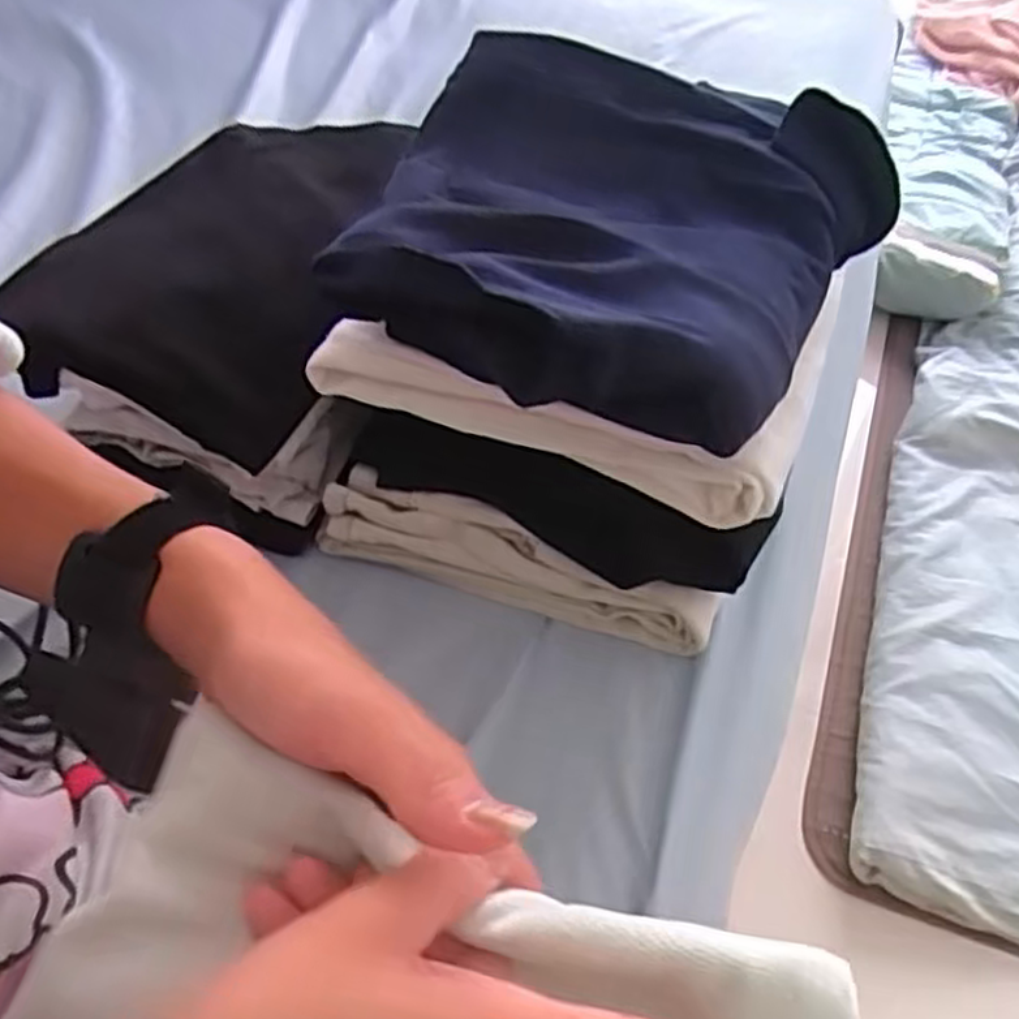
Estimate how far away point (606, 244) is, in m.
0.441
